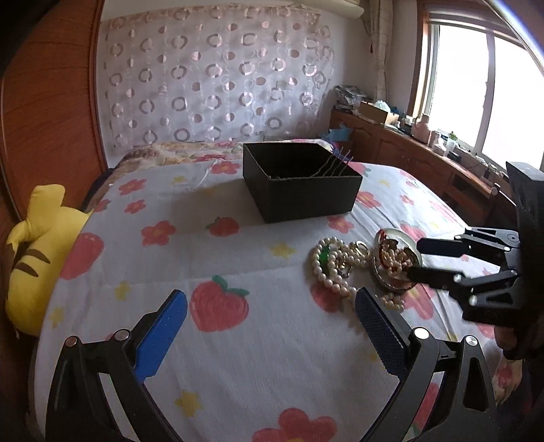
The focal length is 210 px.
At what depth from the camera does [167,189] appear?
289 millimetres

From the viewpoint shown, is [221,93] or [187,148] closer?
[187,148]

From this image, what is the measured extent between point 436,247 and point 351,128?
1.972 meters

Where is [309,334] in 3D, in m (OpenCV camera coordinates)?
(0.029, 0.079, 0.144)

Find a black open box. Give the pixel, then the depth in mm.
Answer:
[301,182], 216 mm

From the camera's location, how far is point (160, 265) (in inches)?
7.12

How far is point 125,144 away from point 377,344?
2.290 m

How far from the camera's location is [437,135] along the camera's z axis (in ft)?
3.647

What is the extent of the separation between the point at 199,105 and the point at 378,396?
2.115 m

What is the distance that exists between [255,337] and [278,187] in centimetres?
14.4

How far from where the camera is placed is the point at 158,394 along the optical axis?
0.093 m

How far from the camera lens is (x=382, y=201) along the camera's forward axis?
0.315 meters

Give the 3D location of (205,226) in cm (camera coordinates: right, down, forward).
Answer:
(-7.5, -0.6, 23.0)

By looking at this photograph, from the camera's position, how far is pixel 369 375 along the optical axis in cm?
11.6

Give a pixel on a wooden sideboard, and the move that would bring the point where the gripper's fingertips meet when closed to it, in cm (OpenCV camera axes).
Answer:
[425, 163], offset (106.1, -50.1, 97.0)

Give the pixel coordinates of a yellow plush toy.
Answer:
(32, 252)

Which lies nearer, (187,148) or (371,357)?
(371,357)

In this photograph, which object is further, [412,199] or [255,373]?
[412,199]

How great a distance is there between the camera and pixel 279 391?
10.9cm

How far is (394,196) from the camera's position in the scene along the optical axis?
33.5cm

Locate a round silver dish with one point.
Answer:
(396,260)

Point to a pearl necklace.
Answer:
(332, 264)
